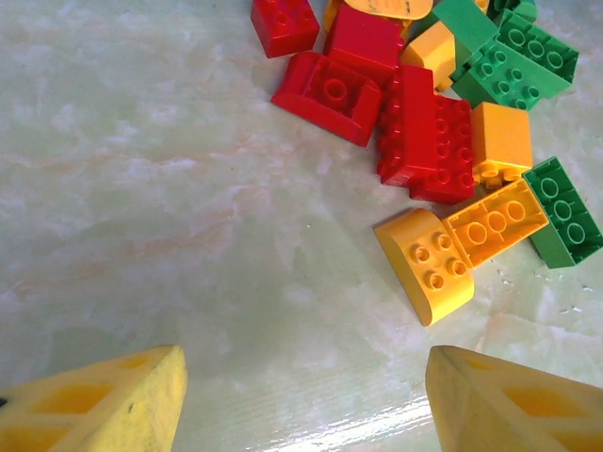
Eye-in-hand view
Prompt: Sweeping your eyes right to left across the picture, which one do you see second, the yellow brick near column 417, row 245 or the red plastic brick near column 285, row 24?
Response: the red plastic brick

Prompt: If the yellow brick near column 417, row 245 were spun around to face directly away from the red plastic brick near column 285, row 24, which side of the picture would it be facing, left or right?
Response: right

Prompt: Turn the image upside down: which of the red lego near column 365, row 41 or the yellow brick near column 417, row 245 would now appear higher?
Response: the yellow brick

